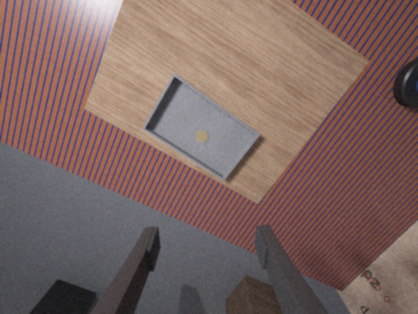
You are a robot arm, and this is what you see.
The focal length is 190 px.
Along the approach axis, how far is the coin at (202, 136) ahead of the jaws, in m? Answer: 0.283 metres
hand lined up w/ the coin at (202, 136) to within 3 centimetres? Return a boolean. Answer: True
